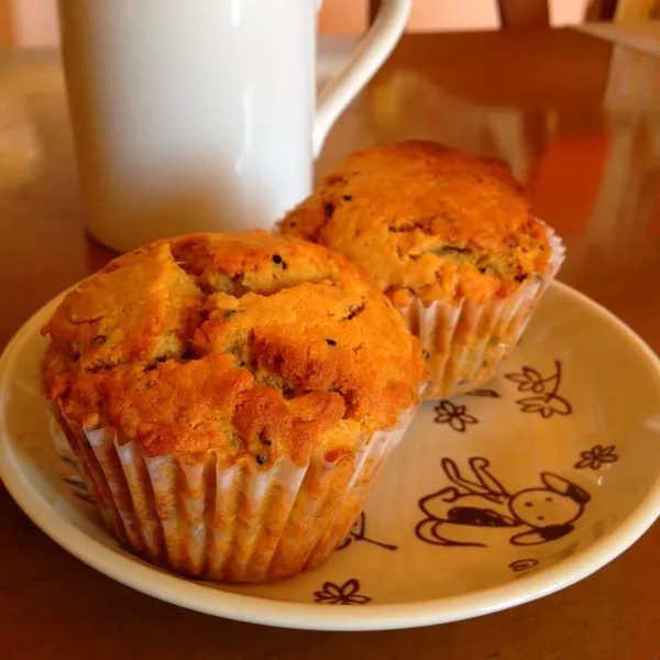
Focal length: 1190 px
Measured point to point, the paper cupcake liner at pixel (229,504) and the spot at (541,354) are 12 centimetres apart.
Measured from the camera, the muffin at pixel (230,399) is 23 centimetres away.
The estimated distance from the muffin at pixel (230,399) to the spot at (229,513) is 2 centimetres.
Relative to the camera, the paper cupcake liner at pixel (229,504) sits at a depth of 23 centimetres.
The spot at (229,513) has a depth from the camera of 23 centimetres.
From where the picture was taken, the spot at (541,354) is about 31 centimetres away.
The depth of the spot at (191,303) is 24 centimetres.
